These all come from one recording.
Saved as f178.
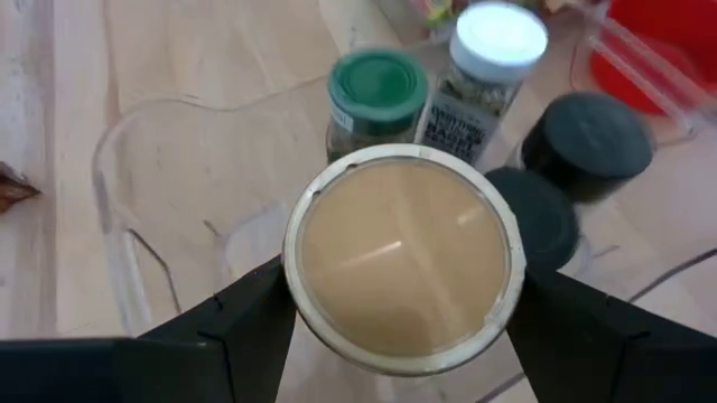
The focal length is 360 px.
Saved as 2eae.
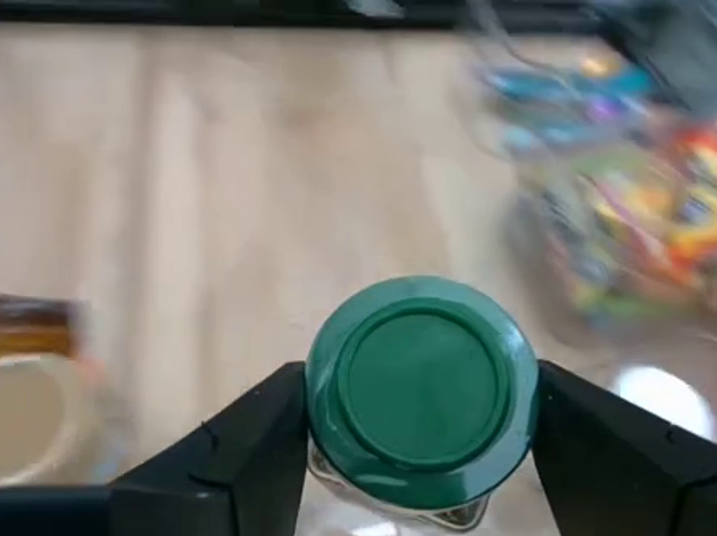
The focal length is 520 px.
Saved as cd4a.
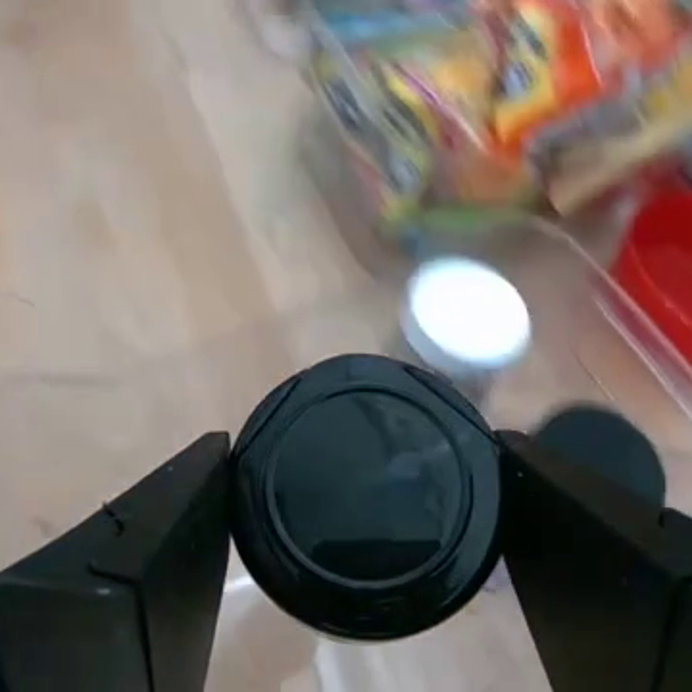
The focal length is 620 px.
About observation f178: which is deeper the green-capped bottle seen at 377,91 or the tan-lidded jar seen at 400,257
the green-capped bottle
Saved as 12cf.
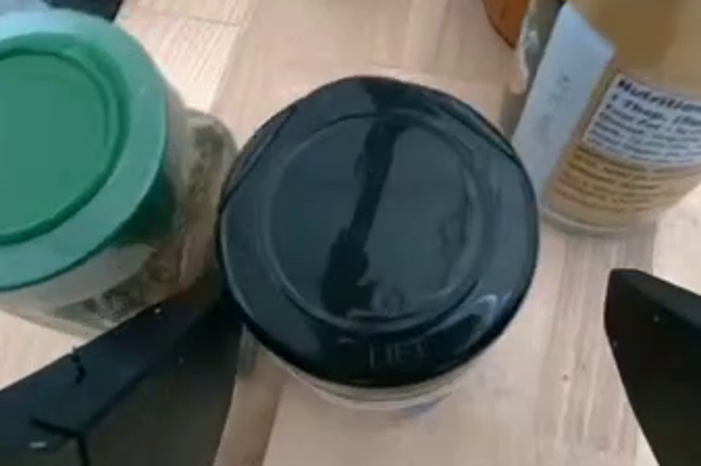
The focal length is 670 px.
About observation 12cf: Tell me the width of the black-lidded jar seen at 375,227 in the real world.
about 43 mm
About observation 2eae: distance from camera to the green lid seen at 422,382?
about 94 mm
